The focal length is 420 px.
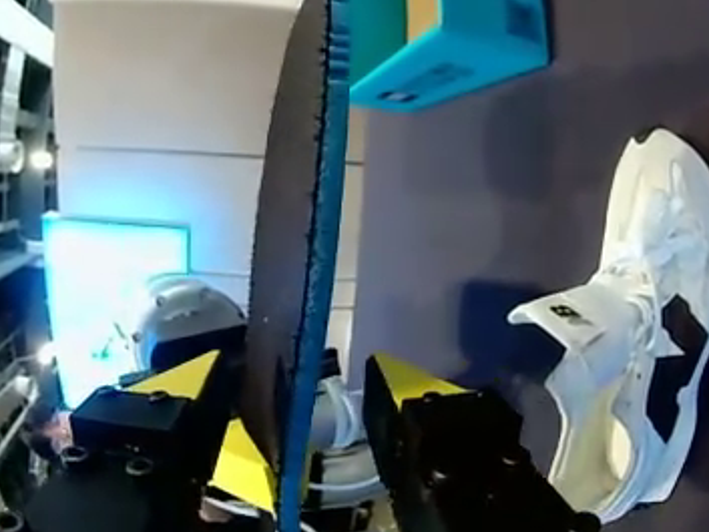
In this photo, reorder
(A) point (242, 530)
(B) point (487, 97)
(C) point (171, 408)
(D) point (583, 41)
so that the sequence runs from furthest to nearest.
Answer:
(A) point (242, 530) → (B) point (487, 97) → (D) point (583, 41) → (C) point (171, 408)

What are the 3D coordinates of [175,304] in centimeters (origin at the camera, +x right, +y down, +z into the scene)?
(-12.1, 2.9, 27.1)

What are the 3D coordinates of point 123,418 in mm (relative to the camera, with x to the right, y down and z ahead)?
(-46, 34, 75)

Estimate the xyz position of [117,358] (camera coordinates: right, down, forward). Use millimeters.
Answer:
(-1029, 448, 1645)

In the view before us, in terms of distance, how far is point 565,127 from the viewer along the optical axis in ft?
1.225

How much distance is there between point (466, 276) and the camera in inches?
22.07

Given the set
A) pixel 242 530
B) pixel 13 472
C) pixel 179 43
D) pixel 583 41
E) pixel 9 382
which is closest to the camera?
pixel 583 41

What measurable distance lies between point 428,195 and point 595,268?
348 millimetres

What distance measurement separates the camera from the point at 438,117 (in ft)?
2.023

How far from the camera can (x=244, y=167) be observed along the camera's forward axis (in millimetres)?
1860

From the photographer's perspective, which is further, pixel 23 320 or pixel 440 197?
pixel 23 320

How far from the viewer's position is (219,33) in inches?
56.26

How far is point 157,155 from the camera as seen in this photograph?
1.709 m

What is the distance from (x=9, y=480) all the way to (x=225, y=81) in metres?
8.400

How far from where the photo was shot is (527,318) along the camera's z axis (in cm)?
20.6

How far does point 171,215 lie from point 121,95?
602mm

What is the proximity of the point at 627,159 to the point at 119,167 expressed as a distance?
1.930 meters

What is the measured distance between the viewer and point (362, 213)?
948 millimetres

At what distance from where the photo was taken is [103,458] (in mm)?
68

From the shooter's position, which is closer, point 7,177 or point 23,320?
point 7,177

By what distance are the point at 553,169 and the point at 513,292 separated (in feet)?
0.478

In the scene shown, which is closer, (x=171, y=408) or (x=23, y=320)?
(x=171, y=408)

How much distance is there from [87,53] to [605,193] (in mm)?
1814
